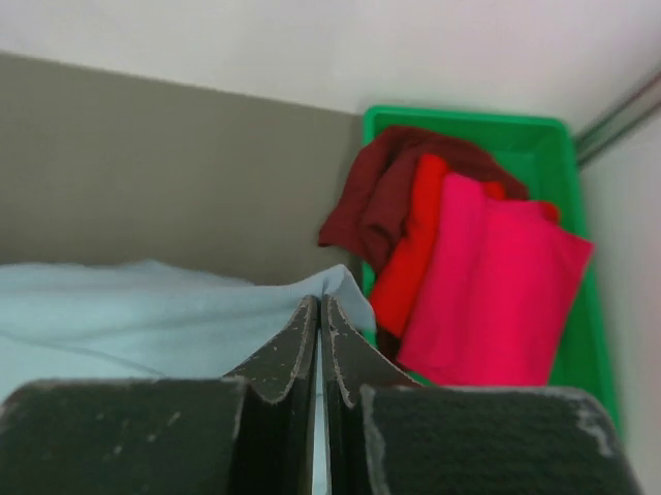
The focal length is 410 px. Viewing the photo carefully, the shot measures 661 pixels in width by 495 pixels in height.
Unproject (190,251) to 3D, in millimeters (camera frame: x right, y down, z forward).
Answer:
(-159, 0, 459)

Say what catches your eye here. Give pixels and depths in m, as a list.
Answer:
- dark red t-shirt (382,190): 0.405 m
- green bin (465,124): 0.482 m
- magenta t-shirt (496,279): 0.414 m

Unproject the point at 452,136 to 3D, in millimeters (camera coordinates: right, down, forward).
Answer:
(152, -142, 499)

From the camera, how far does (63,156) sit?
0.481m

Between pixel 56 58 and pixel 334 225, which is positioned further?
pixel 56 58

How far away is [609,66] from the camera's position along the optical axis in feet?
1.323

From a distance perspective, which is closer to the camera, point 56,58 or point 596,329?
point 596,329

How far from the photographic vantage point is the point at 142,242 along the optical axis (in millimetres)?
457

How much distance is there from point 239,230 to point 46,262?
0.211 meters

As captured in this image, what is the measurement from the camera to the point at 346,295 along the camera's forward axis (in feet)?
0.558

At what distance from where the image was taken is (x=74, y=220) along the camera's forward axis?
0.459 meters

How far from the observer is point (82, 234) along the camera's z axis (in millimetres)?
454

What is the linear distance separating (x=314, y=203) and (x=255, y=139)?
114 mm

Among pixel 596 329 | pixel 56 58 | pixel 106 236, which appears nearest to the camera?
pixel 596 329

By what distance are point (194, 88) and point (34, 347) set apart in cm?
37.1

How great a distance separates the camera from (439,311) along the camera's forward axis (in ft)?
1.220

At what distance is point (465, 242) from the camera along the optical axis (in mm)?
401

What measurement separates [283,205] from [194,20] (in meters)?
0.220
